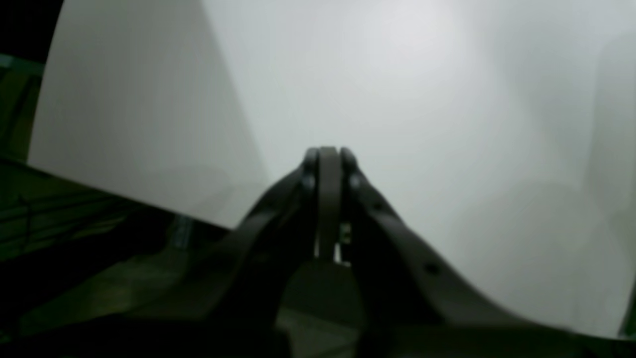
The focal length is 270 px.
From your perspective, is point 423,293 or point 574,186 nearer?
point 423,293

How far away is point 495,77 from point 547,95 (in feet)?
0.099

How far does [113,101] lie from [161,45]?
5.0 centimetres

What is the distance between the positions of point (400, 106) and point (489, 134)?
0.053 metres

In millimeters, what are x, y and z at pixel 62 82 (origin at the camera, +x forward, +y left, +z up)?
(181, 178, 68)

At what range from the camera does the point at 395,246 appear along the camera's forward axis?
68 millimetres

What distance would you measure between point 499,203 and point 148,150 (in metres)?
0.221

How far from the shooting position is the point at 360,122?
15.9cm

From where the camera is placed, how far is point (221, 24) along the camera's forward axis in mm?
164

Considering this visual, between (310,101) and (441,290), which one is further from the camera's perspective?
(310,101)

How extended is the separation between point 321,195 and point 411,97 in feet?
0.318

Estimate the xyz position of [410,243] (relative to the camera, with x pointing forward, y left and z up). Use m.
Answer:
(0.070, -0.023, -0.016)

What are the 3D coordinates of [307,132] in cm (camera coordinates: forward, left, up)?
(16.3, 0.9, 3.0)

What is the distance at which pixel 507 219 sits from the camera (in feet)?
0.510

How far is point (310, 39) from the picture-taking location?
15.9 cm

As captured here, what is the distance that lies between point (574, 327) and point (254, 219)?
199 millimetres

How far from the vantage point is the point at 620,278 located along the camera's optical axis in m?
0.150

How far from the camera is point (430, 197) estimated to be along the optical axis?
0.159 meters

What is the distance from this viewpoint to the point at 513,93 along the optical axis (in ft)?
0.492

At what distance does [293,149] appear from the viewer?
16.5 centimetres

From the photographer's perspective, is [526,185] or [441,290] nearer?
[441,290]
